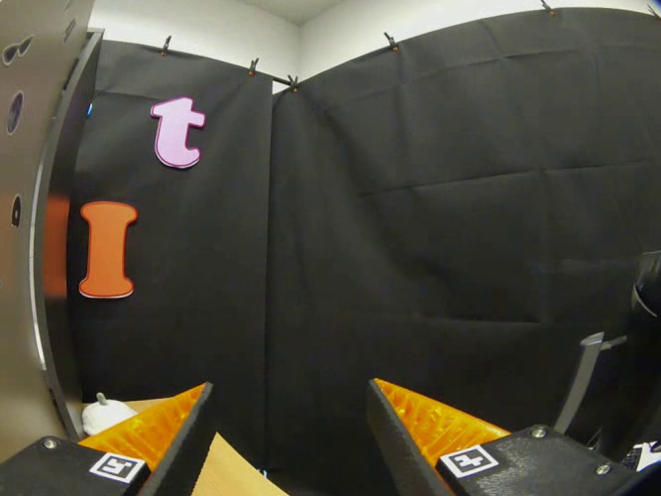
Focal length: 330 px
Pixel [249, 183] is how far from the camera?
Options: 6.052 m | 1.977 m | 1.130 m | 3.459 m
1.130 m
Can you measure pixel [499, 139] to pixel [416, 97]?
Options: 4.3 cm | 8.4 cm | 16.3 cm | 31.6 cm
31.6 cm
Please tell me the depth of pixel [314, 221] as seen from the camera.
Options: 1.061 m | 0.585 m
1.061 m
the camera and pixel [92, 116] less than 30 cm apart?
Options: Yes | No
No
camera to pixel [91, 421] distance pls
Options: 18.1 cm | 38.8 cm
38.8 cm
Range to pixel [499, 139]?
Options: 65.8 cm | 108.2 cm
65.8 cm
